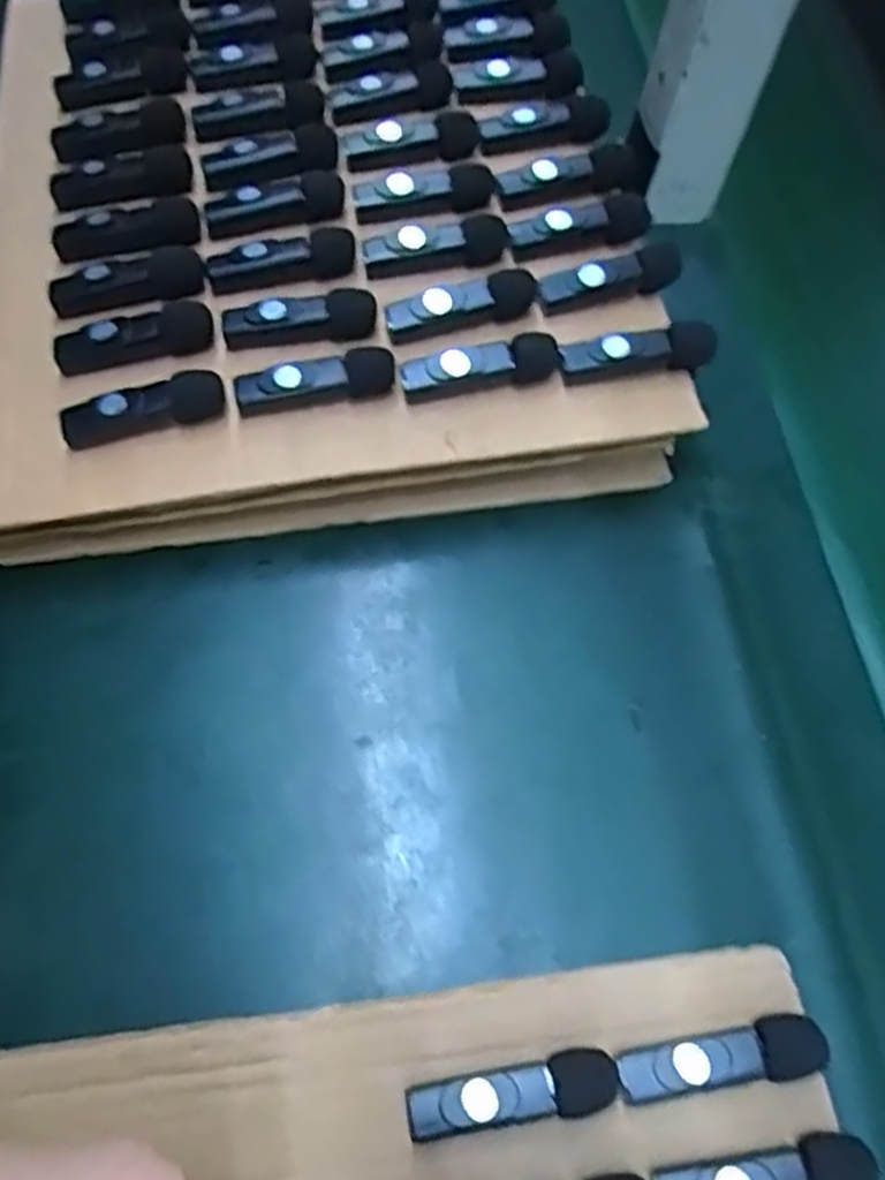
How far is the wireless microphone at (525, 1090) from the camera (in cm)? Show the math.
Edge pixels: (406, 1117), (618, 1075)
Actual span across the line of sight ≈ 6.7 cm
Span in the image = √((618 − 406)² + (1117 − 1075)²) = 216 px
Focal length ≈ 840 px
Distance = focal length × actual span / span in the image = 840 × 6.7 / 216 = 26.1 cm
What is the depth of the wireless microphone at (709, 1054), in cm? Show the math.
Edge pixels: (617, 1076), (825, 1041)
Actual span across the line of sight ≈ 6.7 cm
Span in the image = √((825 − 617)² + (1076 − 1041)²) = 211 px
Distance = focal length × actual span / span in the image = 840 × 6.7 / 211 = 26.7 cm
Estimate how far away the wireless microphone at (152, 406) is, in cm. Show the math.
Edge pixels: (61, 426), (224, 391)
Actual span across the line of sight ≈ 6.6 cm
Span in the image = √((224 − 61)² + (426 − 391)²) = 167 px
Distance = focal length × actual span / span in the image = 840 × 6.6 / 167 = 33.2 cm
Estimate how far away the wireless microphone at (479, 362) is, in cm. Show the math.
Edge pixels: (399, 380), (560, 354)
Actual span across the line of sight ≈ 6.6 cm
Span in the image = √((560 − 399)² + (380 − 354)²) = 163 px
Distance = focal length × actual span / span in the image = 840 × 6.6 / 163 = 34.0 cm
